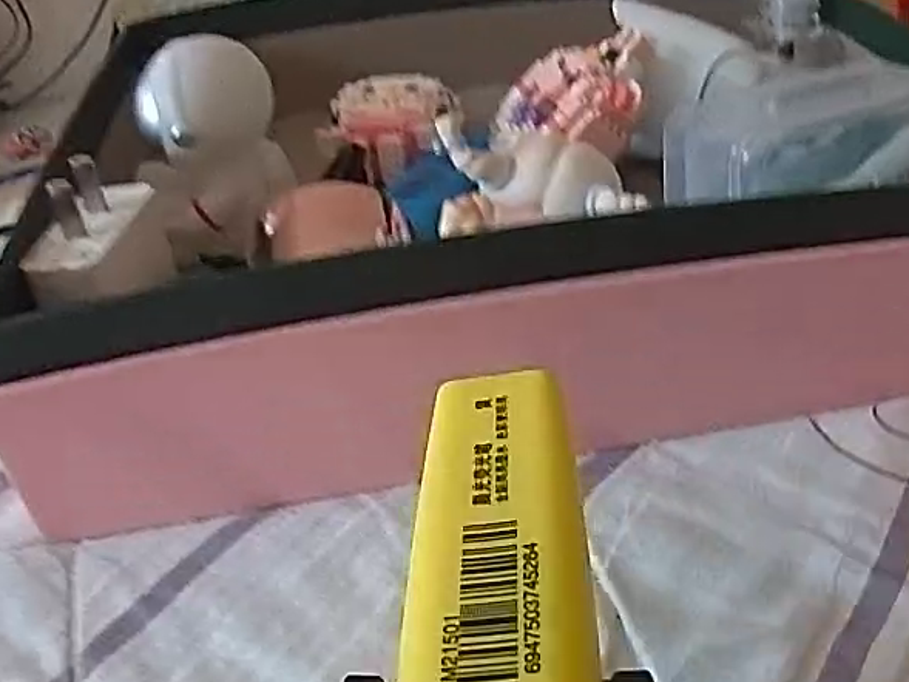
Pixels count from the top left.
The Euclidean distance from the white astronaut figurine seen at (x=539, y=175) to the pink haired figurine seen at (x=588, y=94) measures 53 mm.
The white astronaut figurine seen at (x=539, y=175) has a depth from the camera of 239 mm.
